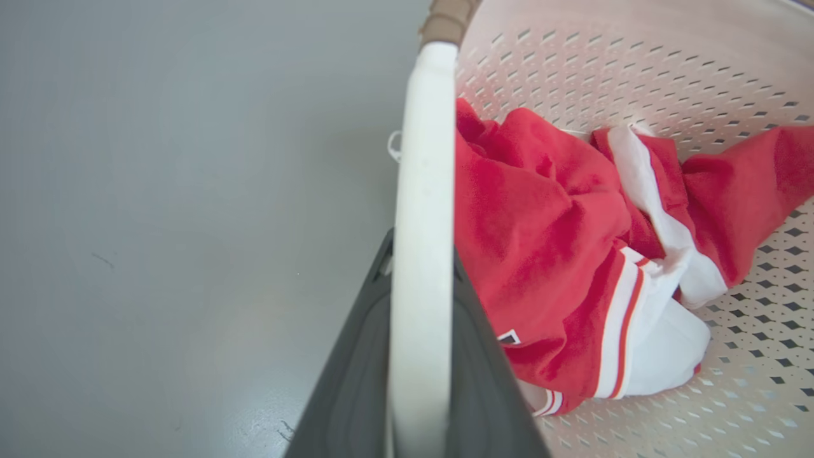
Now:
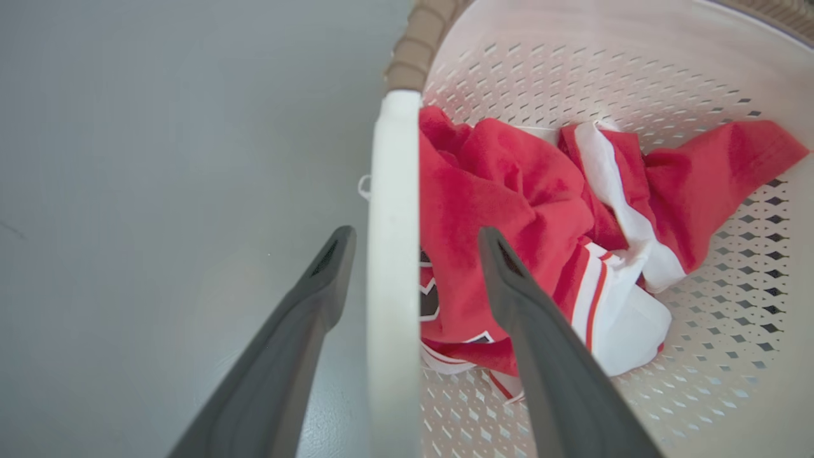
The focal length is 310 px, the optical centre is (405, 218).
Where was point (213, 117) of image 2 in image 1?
[237, 163]
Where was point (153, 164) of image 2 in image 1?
[194, 198]
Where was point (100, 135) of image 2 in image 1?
[156, 179]
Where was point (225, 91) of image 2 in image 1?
[246, 143]
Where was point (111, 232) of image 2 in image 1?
[162, 249]
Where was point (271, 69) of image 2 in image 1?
[279, 126]
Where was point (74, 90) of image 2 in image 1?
[137, 147]
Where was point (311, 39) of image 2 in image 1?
[308, 103]
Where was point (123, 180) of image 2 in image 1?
[172, 210]
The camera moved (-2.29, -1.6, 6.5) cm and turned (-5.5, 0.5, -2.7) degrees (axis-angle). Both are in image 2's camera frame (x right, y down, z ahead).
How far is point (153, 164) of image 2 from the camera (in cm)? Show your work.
In image 1: (194, 198)
Lens distortion: small
Corrected for the turn = (194, 198) rotated by (5.5, -0.5, 2.7) degrees = (189, 157)
Disparity in x = 189 - 153 = 36 px
Pixels from centre = 189 - 405 = -216 px
Depth = (focal length × move right - pixels from centre × move ahead) / disparity = (310 × (-2.29) - (-216) × 6.5) / 36 = (-709.9 - (-1404)) / 36 = 694.1 / 36 = 19.3 cm
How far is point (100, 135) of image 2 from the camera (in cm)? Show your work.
In image 1: (156, 179)
Lens distortion: too large to triangulate
Depth by eye ≈ 17.3 cm
